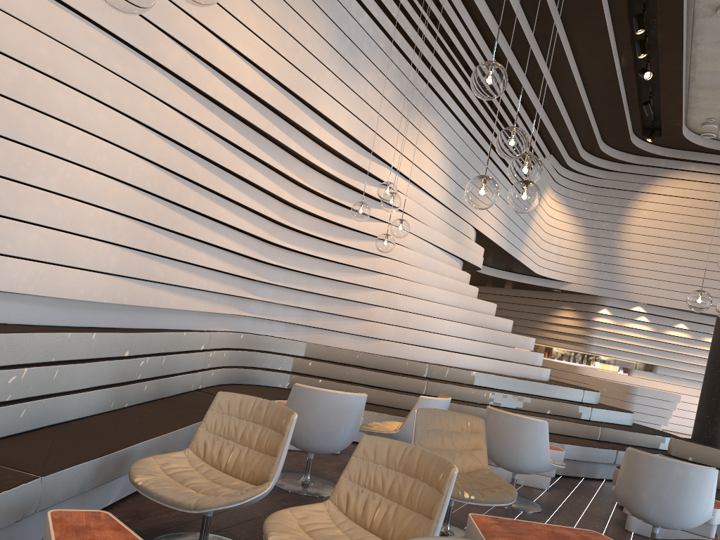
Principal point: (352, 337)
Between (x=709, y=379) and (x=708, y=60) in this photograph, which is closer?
(x=709, y=379)

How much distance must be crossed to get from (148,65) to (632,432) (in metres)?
6.47

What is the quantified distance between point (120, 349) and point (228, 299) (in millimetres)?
1752

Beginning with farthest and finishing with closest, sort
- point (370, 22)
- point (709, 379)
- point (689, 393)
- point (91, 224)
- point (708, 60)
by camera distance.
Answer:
point (689, 393) → point (708, 60) → point (709, 379) → point (370, 22) → point (91, 224)

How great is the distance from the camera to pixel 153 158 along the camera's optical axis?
3.79 m

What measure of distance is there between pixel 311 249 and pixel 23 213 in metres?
3.38

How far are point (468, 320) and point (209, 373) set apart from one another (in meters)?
3.47

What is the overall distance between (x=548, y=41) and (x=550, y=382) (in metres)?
4.84

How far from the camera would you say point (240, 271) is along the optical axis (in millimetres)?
5468

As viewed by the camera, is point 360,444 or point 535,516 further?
point 535,516

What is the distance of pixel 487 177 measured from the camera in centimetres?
302

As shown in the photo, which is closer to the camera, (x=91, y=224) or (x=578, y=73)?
(x=91, y=224)

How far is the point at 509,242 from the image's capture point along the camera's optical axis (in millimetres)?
10896

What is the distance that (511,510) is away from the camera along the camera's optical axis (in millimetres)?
4950

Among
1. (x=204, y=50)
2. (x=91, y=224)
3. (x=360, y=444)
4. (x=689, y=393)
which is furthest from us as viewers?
(x=689, y=393)

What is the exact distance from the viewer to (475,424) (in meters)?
4.27

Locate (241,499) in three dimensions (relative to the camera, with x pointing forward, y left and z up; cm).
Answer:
(272, 49, -71)

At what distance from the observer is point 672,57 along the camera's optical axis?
924 centimetres

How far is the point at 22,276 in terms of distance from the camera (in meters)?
3.10

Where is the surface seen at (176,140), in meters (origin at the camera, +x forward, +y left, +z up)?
(3.92, 1.12, 1.24)

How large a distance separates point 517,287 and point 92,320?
501 inches

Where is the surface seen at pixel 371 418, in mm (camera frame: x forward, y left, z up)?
(6291, -191, -828)

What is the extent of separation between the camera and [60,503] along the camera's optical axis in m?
2.92
